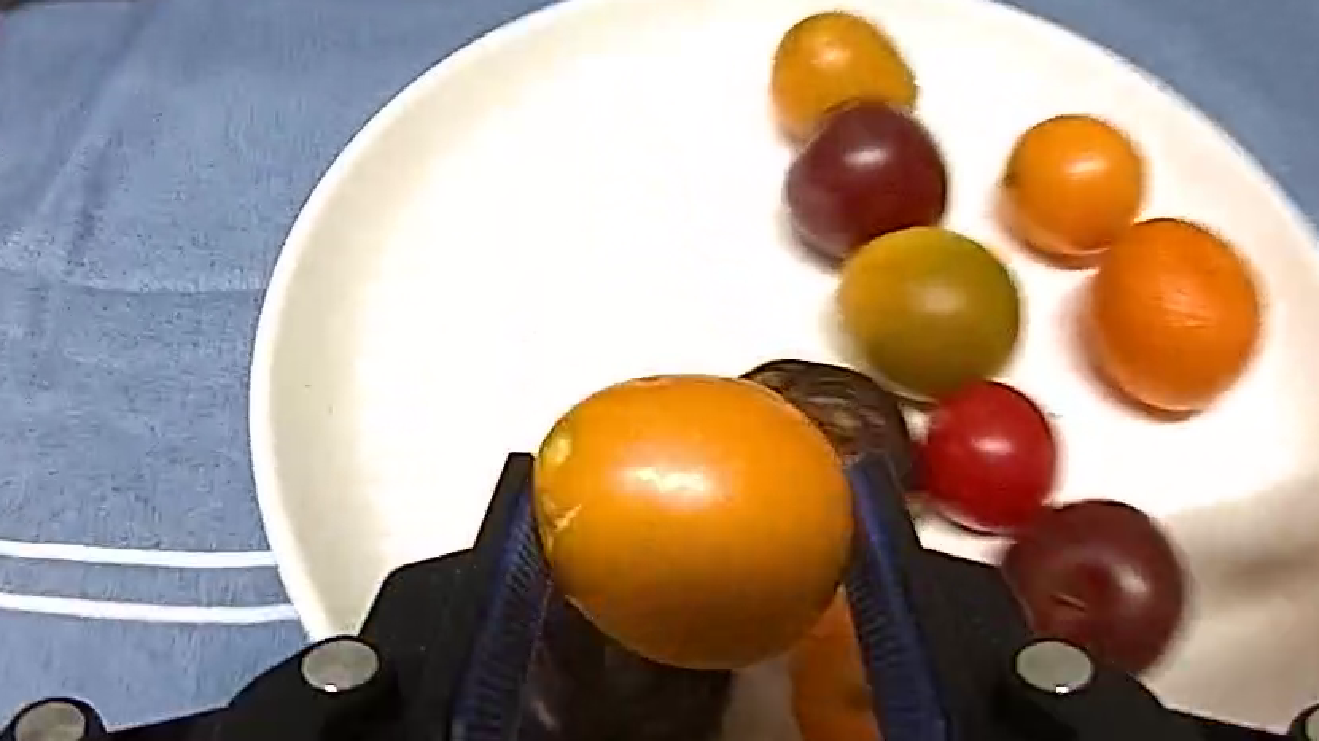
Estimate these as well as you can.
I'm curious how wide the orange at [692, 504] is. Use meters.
About 0.034 m across.
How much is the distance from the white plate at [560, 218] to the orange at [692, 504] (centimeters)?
Somewhere around 15.5 cm.
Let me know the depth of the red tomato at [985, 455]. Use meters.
0.180 m, roughly.
